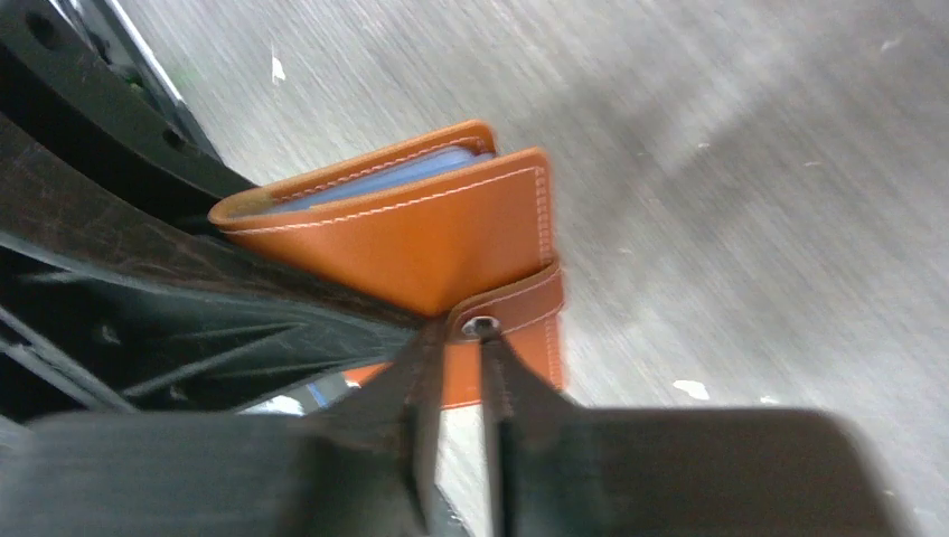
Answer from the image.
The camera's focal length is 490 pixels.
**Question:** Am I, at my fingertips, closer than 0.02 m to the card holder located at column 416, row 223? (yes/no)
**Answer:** no

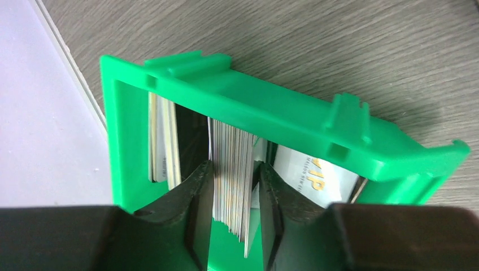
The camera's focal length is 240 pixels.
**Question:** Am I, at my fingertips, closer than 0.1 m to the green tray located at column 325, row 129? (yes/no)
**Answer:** yes

